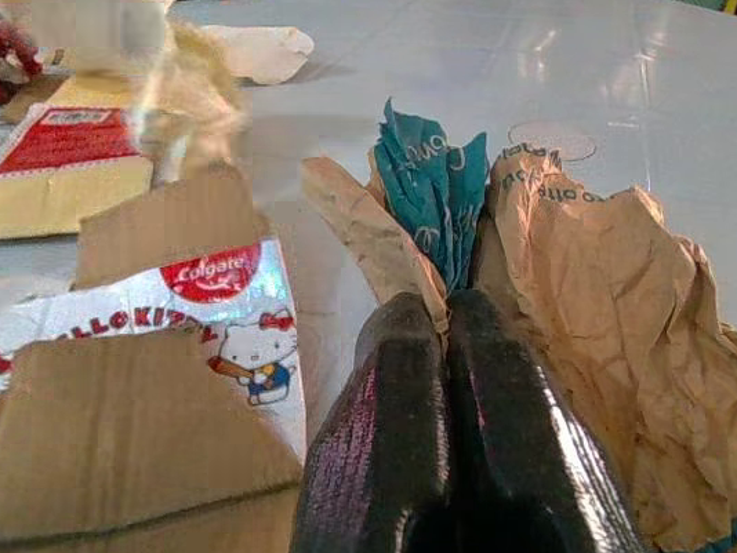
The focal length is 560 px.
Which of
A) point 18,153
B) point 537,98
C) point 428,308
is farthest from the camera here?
point 537,98

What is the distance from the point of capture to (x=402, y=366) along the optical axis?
0.067 m

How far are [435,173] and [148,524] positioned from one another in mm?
104

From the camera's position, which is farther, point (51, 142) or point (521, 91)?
point (521, 91)

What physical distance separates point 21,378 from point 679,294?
168 mm

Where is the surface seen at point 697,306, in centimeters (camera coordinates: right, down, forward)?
(5.6, 0.5, 9.4)

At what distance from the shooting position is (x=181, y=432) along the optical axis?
145 millimetres

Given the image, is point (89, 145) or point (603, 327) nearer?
point (603, 327)

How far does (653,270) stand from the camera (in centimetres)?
9.9

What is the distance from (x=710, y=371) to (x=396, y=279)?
53 mm

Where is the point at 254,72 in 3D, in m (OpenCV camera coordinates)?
(-0.073, -0.132, 0.365)

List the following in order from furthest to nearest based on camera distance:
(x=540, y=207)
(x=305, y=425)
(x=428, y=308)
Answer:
(x=305, y=425)
(x=540, y=207)
(x=428, y=308)

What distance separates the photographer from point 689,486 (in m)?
0.079

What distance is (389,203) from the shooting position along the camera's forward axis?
0.116 m

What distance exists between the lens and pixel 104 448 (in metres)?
0.144

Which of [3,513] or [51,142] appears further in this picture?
[51,142]

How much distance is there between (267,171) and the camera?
0.914 feet

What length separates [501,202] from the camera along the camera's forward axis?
0.116 meters

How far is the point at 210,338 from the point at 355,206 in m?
0.081

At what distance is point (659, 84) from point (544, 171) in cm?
32.3

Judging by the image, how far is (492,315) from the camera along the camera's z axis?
0.267 ft

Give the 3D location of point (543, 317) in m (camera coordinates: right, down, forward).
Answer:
(0.033, 0.008, 0.104)

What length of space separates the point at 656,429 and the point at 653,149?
264 millimetres
